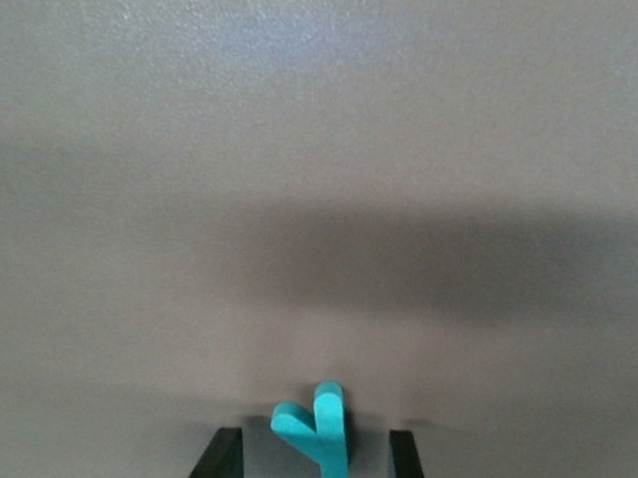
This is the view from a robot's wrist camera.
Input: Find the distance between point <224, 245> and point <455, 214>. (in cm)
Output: 6.8 cm.
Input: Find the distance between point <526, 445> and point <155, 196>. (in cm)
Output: 13.8 cm.
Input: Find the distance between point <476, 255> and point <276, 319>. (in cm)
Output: 6.3 cm.
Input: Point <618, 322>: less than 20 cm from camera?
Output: Yes.
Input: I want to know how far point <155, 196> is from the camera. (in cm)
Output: 15.4 cm.
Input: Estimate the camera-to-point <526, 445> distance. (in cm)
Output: 15.8 cm.
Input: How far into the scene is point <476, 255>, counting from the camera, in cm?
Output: 14.8 cm.
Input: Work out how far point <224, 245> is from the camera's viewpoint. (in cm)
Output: 15.5 cm.
